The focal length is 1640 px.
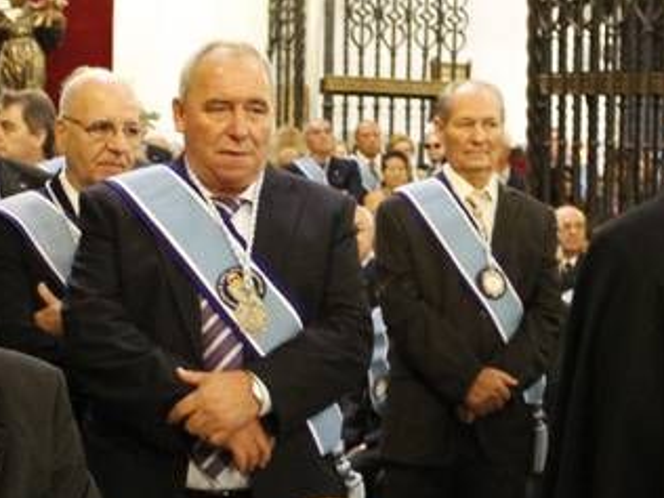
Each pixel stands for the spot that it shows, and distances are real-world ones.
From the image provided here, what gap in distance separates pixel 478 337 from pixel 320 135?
212 inches

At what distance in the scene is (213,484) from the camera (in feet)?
10.6

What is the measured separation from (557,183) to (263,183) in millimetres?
3719

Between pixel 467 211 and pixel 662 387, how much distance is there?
1279 mm

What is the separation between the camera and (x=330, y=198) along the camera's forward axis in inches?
136

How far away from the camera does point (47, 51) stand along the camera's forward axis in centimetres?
1134

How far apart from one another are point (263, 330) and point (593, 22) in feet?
12.6

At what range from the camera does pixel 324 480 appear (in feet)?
11.0

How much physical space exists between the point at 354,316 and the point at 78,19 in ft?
28.0

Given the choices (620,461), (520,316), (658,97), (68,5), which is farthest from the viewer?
(68,5)

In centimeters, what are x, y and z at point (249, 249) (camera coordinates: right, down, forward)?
(-17, 0, 335)

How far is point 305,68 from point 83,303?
8.87 metres

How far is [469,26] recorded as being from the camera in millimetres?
12902

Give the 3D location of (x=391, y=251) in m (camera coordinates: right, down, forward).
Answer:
(0.16, 0.01, 4.35)

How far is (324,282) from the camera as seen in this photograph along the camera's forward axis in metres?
3.39

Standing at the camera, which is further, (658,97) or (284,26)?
(284,26)

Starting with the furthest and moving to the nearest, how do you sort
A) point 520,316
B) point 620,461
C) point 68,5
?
point 68,5 → point 520,316 → point 620,461

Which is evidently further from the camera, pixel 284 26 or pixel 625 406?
pixel 284 26

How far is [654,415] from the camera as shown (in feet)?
10.5

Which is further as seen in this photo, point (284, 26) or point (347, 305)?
point (284, 26)

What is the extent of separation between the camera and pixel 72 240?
12.3ft

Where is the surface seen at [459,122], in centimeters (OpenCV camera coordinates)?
(34, -34, 442)

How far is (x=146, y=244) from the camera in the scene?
3.31m
